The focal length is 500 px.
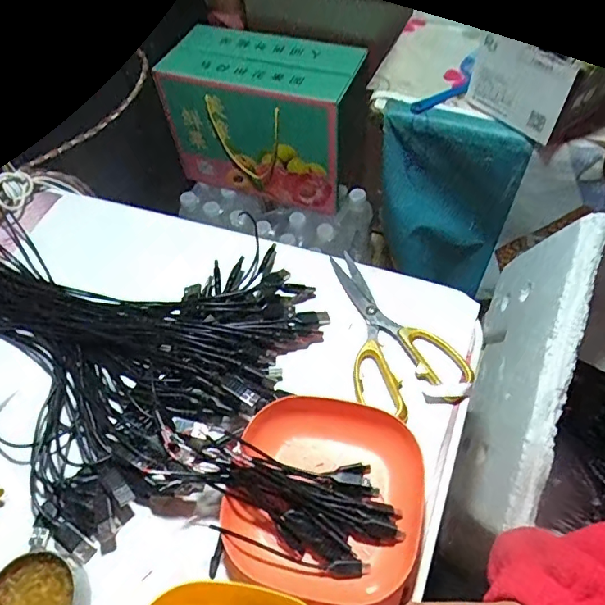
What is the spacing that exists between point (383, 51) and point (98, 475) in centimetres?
70.7

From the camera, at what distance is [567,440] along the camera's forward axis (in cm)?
54.7

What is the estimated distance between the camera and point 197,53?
2.722 feet

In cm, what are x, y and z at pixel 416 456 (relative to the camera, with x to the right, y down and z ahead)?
(8.6, 11.6, 37.9)

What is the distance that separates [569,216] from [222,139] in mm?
564

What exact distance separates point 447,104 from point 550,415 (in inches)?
14.77

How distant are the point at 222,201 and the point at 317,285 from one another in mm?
552

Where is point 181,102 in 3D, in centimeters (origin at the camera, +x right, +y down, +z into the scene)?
(-20.5, -33.9, 85.1)

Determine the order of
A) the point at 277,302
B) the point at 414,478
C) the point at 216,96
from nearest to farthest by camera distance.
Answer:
the point at 414,478 < the point at 277,302 < the point at 216,96

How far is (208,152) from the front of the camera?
0.92 meters

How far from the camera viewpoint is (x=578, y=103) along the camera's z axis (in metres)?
0.49

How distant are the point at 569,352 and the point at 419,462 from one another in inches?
8.30

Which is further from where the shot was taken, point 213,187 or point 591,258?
point 213,187

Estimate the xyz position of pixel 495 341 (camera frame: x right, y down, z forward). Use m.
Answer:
(0.246, 0.050, 0.642)

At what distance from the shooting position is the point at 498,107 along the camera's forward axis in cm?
57.8

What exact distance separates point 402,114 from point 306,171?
0.28 meters

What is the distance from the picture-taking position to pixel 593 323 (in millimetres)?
718

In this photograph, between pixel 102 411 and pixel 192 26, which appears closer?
pixel 102 411

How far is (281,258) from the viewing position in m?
0.53

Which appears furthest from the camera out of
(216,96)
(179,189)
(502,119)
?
(179,189)

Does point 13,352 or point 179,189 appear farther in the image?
point 179,189

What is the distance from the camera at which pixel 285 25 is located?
88.8 centimetres

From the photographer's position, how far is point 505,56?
1.737 feet
